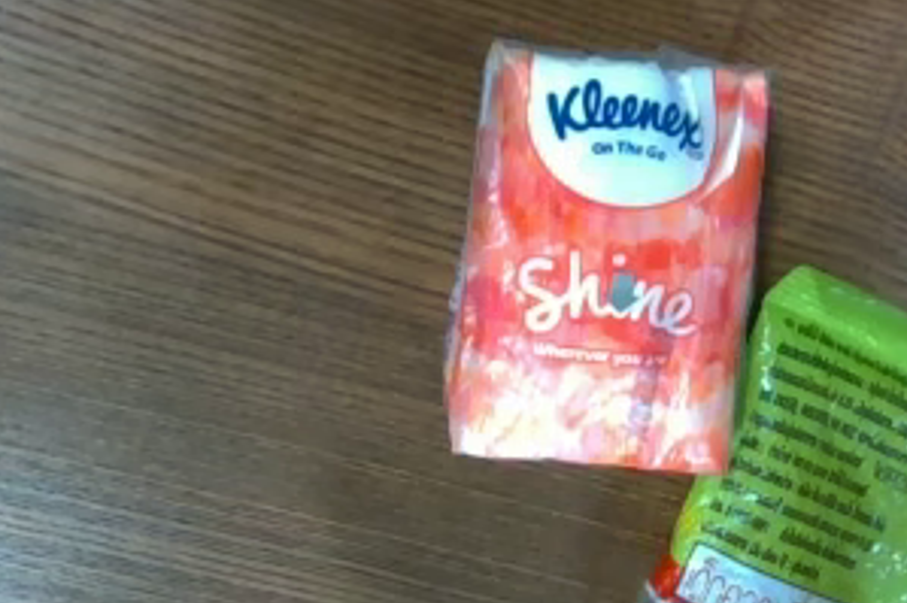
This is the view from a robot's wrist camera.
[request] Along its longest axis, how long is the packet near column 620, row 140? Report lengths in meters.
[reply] 0.073
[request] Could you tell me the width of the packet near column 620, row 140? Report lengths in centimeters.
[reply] 5.1
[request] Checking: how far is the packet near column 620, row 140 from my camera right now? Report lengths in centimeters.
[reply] 17.0
